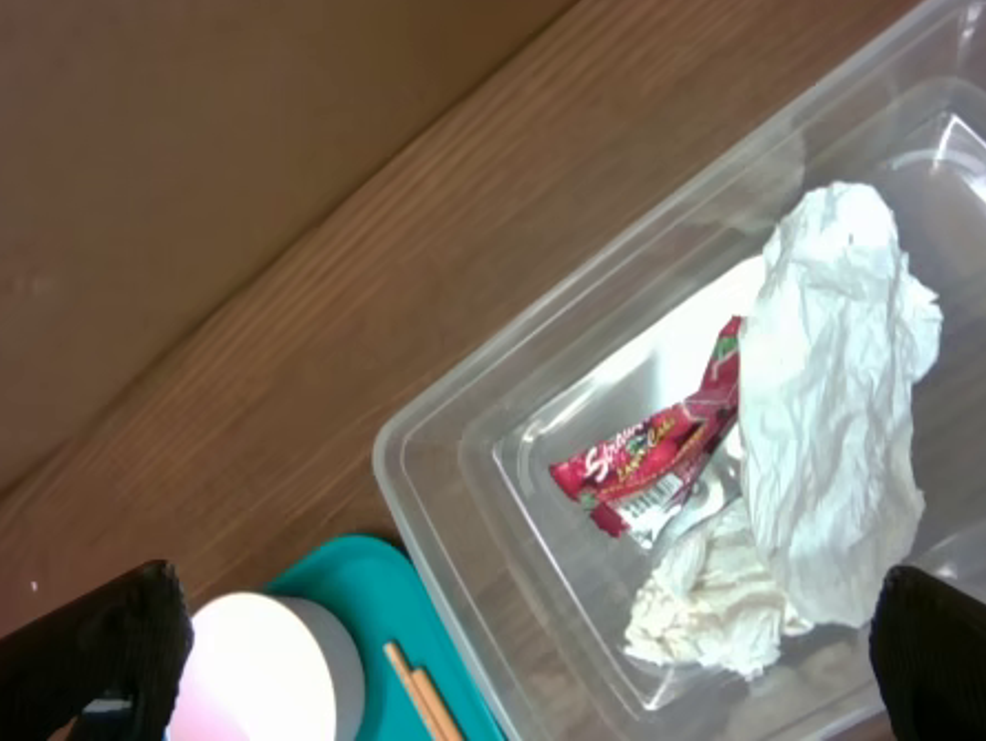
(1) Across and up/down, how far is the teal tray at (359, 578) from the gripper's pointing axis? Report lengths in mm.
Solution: left: 102 / down: 236
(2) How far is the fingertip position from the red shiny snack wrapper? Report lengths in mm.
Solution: 243
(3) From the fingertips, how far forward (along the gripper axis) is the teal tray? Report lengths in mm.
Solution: 257
